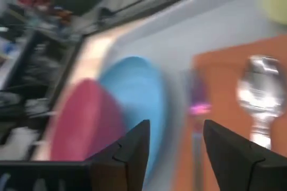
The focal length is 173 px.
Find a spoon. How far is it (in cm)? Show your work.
Pixel: (262, 101)
Edge pixels: (252, 127), (272, 57)
Size in the image = √((272 - 252)² + (127 - 57)²) = 73 px
True size ≈ 6.8 cm
Distance = focal length × true size / size in the image = 173 × 6.8 / 73 = 16.1 cm
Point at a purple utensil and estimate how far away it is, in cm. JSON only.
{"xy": [197, 106], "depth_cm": 19.9}
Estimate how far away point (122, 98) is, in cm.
32.0
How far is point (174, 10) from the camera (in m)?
0.27
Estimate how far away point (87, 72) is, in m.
0.52
